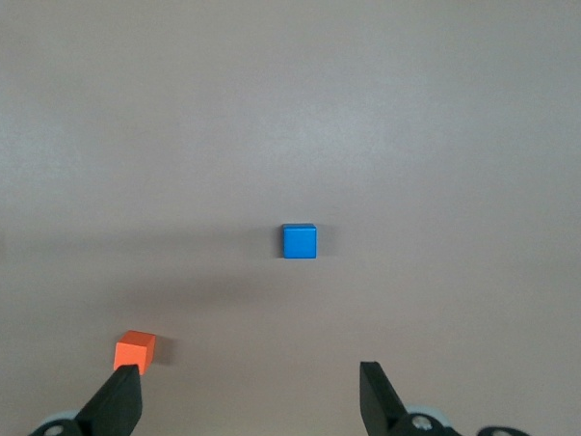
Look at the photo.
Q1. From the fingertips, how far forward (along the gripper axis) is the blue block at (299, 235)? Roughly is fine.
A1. 41 cm

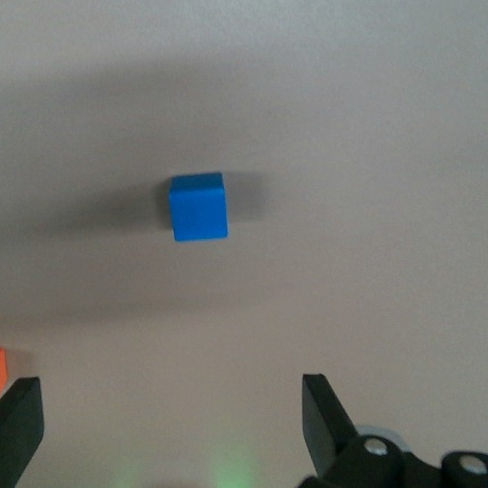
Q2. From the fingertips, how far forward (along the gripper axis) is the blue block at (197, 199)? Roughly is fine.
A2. 24 cm

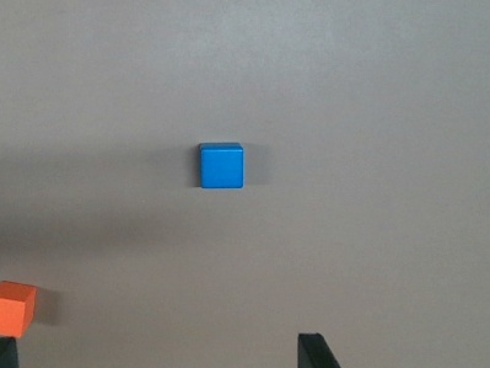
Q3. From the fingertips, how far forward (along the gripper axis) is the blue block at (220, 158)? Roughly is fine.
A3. 40 cm

